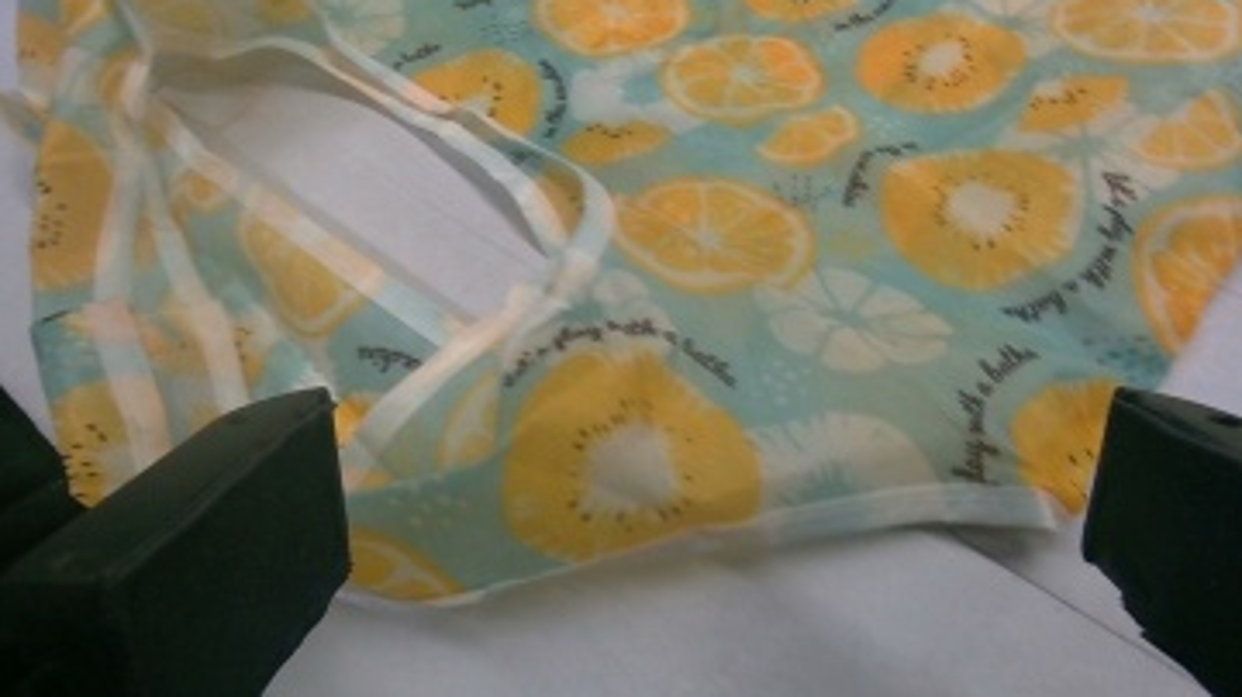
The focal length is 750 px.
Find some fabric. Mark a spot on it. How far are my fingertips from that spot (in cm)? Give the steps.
Where the fingertips would meet: pixel (702, 426), depth ≈ 11.2 cm
Fabric: pixel (895, 181), depth ≈ 19.4 cm
Forward = object depth − fingertip depth = 19.4 − 11.2 = 8.2 cm
Right of the fingertips ≈ 5.7 cm
Down from the fingertips ≈ -5.8 cm
Distance = √(forward² + right² + down²) = √(8.2² + 5.7² + (-5.8)²) = 11.5 cm
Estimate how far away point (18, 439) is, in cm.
18.3
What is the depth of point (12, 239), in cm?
22.2
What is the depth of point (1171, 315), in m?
0.17
